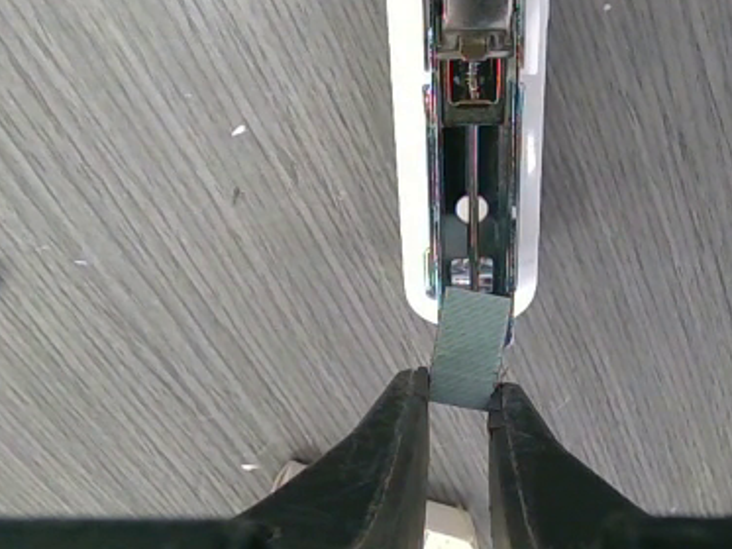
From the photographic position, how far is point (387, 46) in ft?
0.50

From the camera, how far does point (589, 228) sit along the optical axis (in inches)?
6.71

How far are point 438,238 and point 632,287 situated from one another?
60 millimetres

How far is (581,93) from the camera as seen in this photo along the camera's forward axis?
0.508 feet

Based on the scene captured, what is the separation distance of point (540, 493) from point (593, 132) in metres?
0.10

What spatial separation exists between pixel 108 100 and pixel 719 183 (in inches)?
5.12

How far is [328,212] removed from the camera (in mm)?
173

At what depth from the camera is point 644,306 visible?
0.18m

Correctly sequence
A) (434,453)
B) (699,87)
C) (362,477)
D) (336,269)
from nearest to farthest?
(362,477) < (699,87) < (336,269) < (434,453)

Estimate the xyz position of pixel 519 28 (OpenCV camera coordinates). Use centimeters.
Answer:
(2.4, -3.8, 11.9)

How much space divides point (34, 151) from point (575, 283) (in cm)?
12.1

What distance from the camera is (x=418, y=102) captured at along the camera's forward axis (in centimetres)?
13.3

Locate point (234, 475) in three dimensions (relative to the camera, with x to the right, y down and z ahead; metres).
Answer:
(-0.035, 0.055, 0.214)

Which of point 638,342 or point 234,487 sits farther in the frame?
point 234,487

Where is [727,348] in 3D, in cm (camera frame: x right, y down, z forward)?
(9.2, 1.9, 18.4)

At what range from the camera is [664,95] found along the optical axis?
15.4 cm

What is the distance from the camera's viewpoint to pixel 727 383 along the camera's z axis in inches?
7.48

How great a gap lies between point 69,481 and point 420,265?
4.96 inches

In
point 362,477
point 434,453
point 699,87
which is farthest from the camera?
point 434,453

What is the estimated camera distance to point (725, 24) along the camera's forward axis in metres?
0.15

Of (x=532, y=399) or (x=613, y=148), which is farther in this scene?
(x=532, y=399)

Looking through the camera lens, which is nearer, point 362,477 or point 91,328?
point 362,477

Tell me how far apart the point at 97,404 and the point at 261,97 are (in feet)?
0.31
